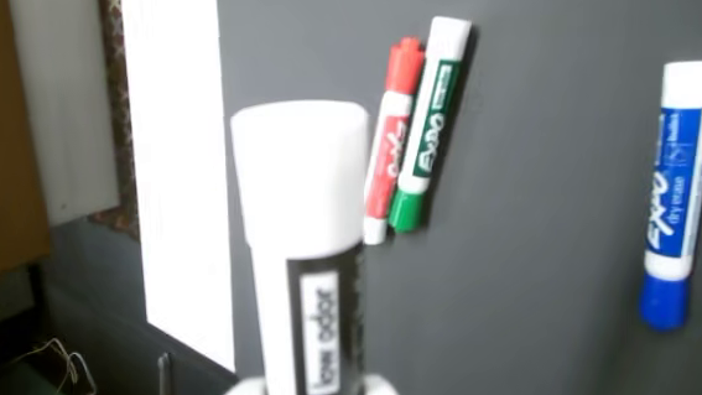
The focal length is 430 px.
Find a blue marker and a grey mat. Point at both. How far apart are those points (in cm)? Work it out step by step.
Blue marker: pixel (674, 195), depth: about 18.0 cm
Grey mat: pixel (547, 3), depth: about 20.2 cm
Gap across the image: about 9.9 cm
Depth gap = 20.2 - 18.0 = 2.2 cm
Straight-line distance = sqrt(gap across the image^2 + depth gap^2) = sqrt(9.9^2 + 2.2^2) = 10.1 cm
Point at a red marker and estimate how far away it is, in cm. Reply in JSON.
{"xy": [385, 144], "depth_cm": 24.8}
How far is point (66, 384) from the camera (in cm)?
253.2
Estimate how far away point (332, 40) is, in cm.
27.0
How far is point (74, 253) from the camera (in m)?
1.992
